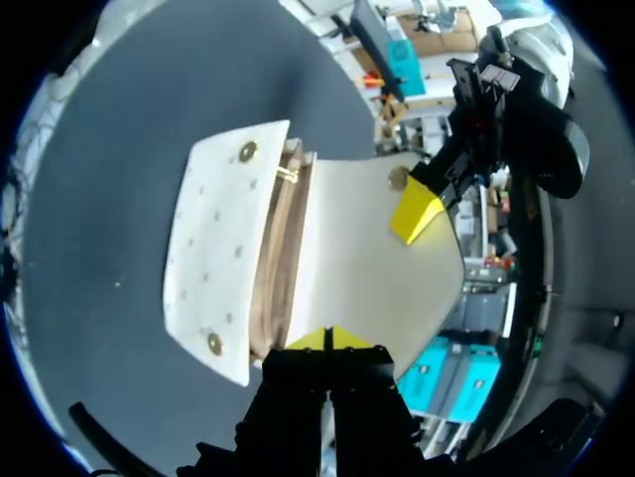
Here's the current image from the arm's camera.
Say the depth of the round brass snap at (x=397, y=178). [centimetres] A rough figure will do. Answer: about 15 cm
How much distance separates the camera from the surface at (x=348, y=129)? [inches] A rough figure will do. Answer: about 20 in
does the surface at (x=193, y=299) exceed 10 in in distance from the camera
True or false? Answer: false
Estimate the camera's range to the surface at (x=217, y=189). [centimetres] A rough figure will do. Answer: about 16 cm
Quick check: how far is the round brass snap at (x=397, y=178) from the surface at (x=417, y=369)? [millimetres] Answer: about 949 mm
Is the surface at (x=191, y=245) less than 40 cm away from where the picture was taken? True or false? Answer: true
